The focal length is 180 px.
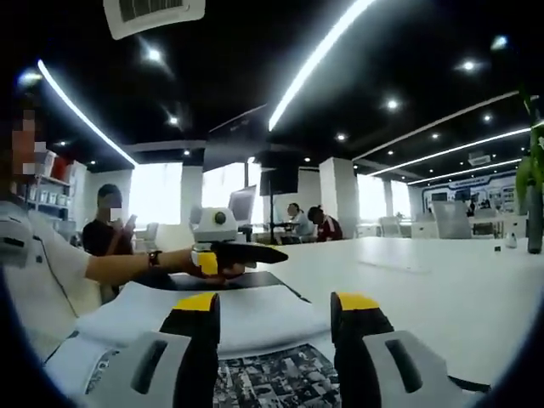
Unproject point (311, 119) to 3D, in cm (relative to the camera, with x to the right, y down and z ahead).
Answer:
(70.7, -176.6, 308.4)

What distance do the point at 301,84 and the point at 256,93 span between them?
88.2 centimetres

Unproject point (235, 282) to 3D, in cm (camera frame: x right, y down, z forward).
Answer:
(-8.0, 14.8, 34.4)

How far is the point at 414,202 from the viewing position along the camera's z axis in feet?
16.354

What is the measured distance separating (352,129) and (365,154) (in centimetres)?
122.6

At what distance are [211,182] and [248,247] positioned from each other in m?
4.723

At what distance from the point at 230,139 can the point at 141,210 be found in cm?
433.0

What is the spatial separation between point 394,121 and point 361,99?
1.020 m

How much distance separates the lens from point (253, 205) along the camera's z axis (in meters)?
1.048

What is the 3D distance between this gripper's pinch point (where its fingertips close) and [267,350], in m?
0.070

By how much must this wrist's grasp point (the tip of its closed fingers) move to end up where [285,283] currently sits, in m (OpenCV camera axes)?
(0.009, 0.089, 0.210)

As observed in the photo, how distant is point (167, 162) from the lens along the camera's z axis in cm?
426.3

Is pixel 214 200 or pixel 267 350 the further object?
pixel 214 200

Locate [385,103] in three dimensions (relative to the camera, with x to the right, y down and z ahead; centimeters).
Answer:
(195.1, -190.4, 229.1)

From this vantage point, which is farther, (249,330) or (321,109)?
(321,109)

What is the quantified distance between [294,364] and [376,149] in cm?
481.7

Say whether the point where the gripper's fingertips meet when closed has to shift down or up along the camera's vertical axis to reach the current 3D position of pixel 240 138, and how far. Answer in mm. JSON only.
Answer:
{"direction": "up", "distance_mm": 517}

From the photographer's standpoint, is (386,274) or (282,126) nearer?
(386,274)

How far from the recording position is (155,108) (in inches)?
88.98

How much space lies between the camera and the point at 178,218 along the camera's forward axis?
13.910 ft

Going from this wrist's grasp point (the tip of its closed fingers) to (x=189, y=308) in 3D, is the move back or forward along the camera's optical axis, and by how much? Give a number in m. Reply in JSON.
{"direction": "back", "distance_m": 0.049}

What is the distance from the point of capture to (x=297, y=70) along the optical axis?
1.923m

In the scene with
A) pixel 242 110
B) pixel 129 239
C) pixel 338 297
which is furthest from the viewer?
pixel 242 110

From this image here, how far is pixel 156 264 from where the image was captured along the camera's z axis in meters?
0.322

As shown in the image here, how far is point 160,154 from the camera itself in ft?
12.611

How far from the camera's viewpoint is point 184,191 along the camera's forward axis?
14.370 feet

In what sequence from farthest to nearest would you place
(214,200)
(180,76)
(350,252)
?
(214,200)
(180,76)
(350,252)
